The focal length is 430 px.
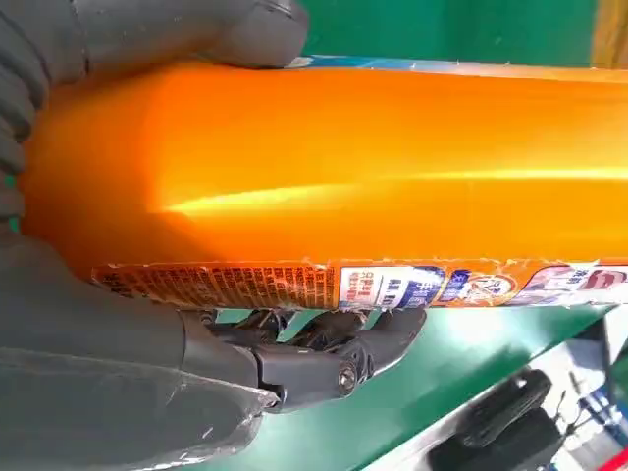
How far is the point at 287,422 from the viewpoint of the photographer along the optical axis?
49.3cm

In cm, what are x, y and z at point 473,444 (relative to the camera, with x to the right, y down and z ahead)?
(26.5, 34.9, 69.8)

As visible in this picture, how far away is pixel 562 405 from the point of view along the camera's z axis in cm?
92.1

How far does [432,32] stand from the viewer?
250mm

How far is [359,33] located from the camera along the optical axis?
0.761ft

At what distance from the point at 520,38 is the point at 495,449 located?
2.417ft

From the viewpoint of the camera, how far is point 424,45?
9.96 inches

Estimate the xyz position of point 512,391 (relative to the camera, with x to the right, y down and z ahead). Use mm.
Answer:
(331, 260, 700)

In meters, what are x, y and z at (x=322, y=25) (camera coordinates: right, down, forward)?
(0.004, -0.109, 0.221)

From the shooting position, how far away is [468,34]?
0.261 meters

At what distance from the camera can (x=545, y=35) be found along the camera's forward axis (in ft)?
0.938

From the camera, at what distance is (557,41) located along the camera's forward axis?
0.965 ft

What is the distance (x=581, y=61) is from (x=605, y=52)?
0.071 feet

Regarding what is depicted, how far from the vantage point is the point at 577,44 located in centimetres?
30.3
